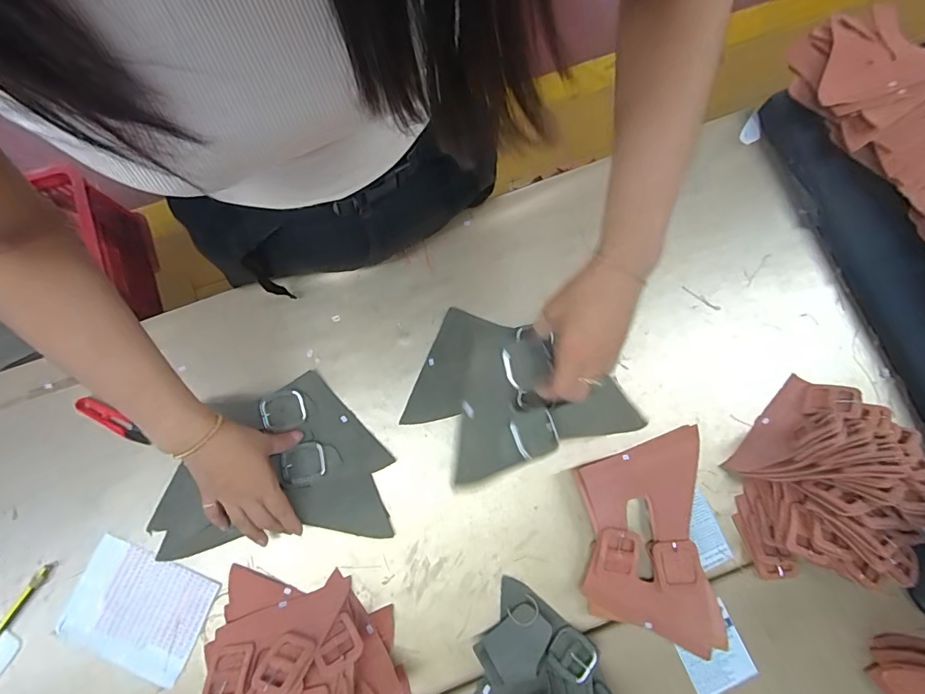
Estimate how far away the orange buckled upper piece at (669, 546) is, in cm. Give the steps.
Endpoints: (676, 428), (707, 659)
Actual size ≈ 26.2 cm
Apparent size = √((707 − 676)² + (659 − 428)²) = 233 px
Focal length ≈ 460 px
Depth = focal length × actual size / apparent size = 460 × 26.2 / 233 = 51.7 cm
